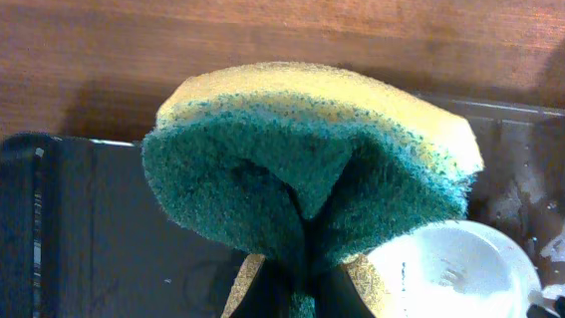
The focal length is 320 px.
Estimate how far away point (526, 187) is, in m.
0.292
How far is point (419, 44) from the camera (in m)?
0.268
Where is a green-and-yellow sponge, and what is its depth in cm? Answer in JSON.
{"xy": [306, 162], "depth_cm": 6.6}
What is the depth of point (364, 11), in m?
0.261
